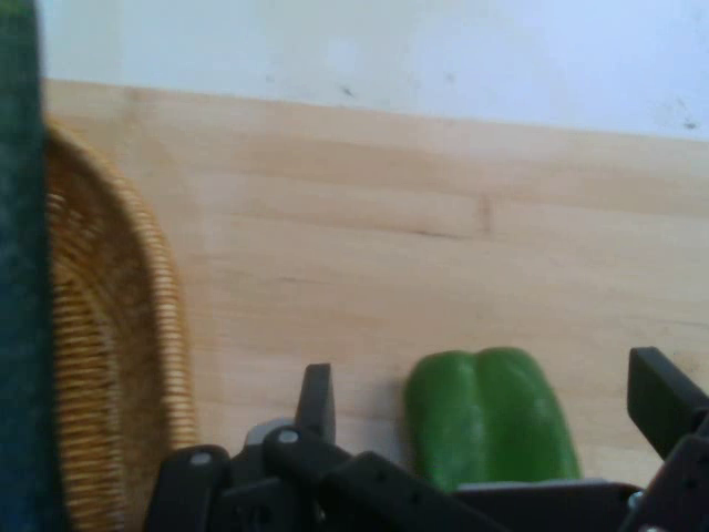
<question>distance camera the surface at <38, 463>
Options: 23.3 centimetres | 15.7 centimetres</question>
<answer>23.3 centimetres</answer>
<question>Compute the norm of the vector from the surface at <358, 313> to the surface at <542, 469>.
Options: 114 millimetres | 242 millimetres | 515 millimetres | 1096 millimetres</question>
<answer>114 millimetres</answer>
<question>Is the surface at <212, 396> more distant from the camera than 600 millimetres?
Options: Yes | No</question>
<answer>No</answer>
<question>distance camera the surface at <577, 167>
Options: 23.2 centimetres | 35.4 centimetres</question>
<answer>35.4 centimetres</answer>
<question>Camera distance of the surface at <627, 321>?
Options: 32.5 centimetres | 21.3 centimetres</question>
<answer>32.5 centimetres</answer>
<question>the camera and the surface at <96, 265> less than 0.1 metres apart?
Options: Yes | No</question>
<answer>No</answer>
